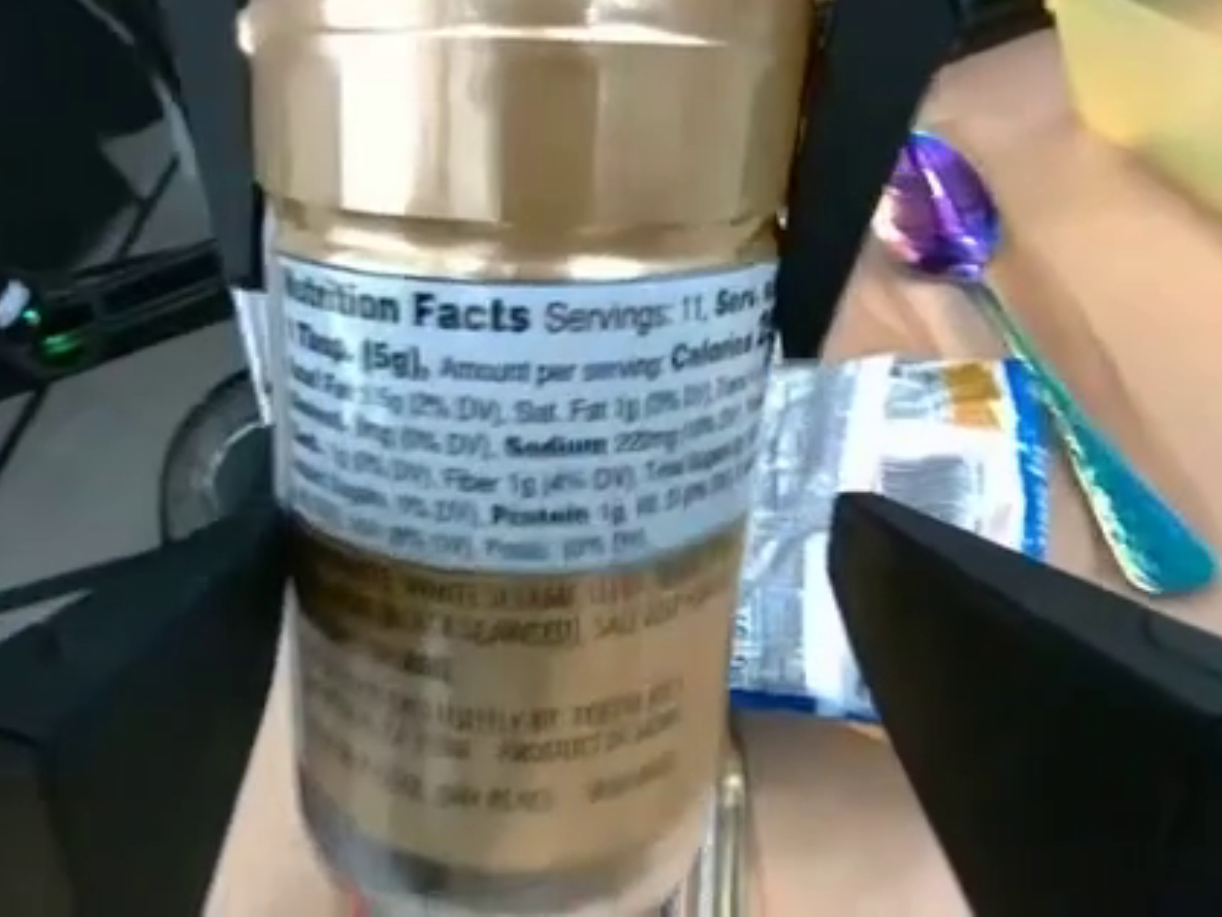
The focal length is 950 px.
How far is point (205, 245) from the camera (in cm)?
60.0
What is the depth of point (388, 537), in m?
0.091
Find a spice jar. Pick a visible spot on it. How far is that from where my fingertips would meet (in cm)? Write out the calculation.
Where the fingertips would meet: at (583, 547), depth ≈ 10.9 cm
Spice jar: at (528, 365), depth ≈ 8.4 cm
Ahead = object depth - fingertip depth = 8.4 - 10.9 = -2.5 cm
Right of the fingertips ≈ -0.7 cm
Down from the fingertips ≈ -2.0 cm
Distance = sqrt(ahead^2 + right^2 + down^2) = sqrt((-2.5)^2 + (-0.7)^2 + (-2.0)^2) = 3.3 cm
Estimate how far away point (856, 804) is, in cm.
23.2
